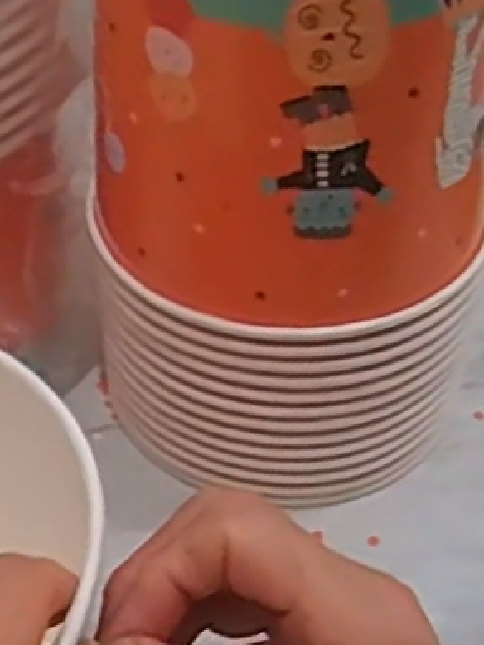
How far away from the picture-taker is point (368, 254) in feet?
1.19

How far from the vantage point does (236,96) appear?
0.33 m

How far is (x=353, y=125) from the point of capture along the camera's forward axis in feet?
1.09

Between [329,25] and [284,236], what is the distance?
7.0 centimetres

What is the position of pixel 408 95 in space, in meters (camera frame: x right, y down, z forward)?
(0.052, -0.070, 0.336)

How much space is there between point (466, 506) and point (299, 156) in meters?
0.18

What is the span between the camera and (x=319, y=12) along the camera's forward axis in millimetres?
314

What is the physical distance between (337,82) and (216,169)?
50 mm

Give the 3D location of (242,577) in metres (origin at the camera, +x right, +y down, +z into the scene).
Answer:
(0.000, 0.063, 0.259)

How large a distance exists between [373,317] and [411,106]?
0.08m

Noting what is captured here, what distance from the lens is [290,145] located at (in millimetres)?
337

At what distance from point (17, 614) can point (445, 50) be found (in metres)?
0.21

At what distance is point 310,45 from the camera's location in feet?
1.05

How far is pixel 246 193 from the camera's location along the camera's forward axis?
34.9 centimetres

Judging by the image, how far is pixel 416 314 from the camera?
1.273 feet

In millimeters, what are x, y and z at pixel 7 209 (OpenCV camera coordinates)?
(-85, -41, 403)

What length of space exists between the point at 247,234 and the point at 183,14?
72 mm

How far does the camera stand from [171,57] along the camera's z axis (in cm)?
33.4
